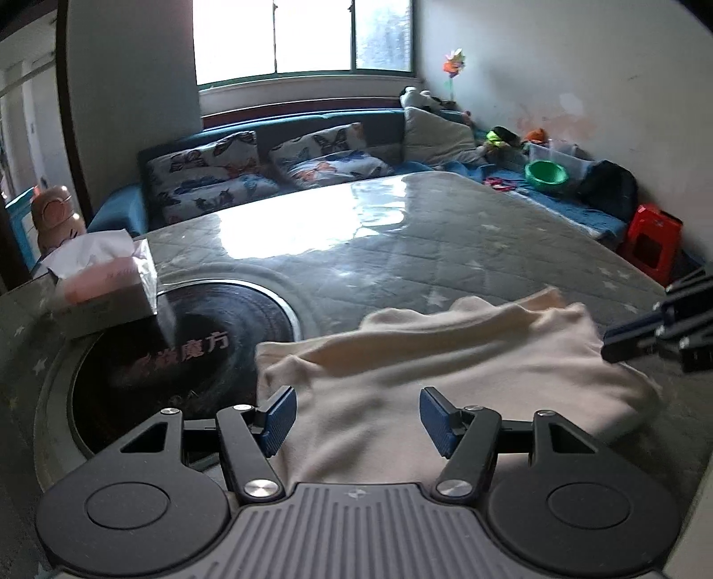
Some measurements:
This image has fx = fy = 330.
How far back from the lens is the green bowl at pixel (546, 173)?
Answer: 160.7 centimetres
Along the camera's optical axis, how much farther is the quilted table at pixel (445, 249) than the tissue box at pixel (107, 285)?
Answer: 13.2 centimetres
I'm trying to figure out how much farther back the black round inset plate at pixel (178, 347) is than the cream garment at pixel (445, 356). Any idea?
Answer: 4.2 centimetres
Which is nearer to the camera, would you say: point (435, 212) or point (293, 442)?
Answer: point (293, 442)
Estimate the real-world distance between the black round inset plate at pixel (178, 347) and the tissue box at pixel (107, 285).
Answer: 10.4 centimetres
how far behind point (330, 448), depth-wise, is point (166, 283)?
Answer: 18.0 centimetres
